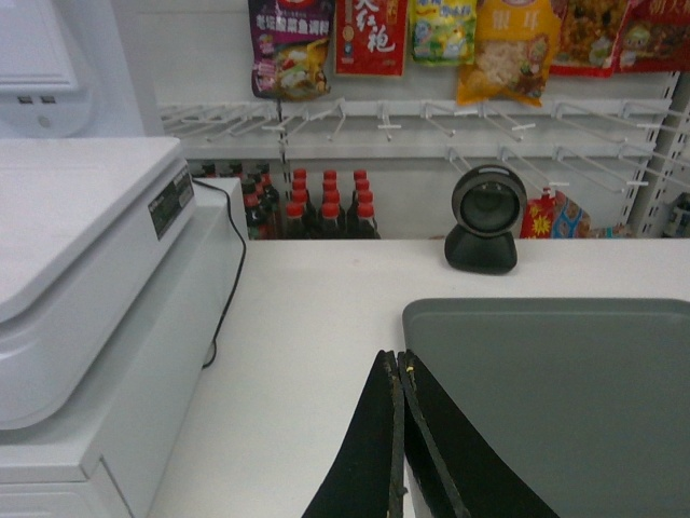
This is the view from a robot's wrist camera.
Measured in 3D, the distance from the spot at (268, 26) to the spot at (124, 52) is 489 mm.
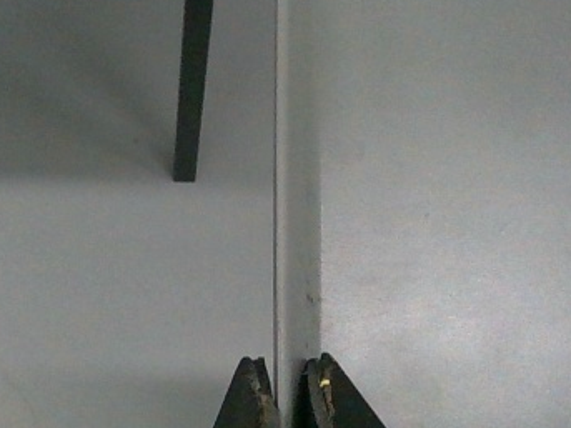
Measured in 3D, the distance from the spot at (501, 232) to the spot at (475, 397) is 29 mm.
